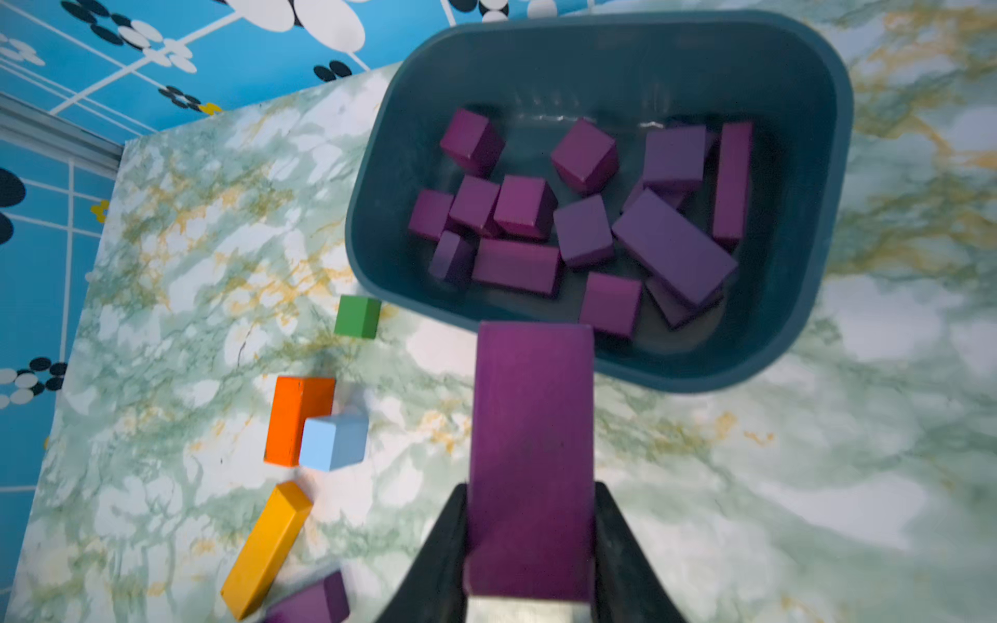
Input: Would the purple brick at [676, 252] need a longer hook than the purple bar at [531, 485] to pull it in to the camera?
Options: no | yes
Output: yes
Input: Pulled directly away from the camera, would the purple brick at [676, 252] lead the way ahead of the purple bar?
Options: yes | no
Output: yes
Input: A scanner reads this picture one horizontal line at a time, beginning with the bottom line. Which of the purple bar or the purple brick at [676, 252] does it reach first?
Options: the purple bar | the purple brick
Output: the purple bar
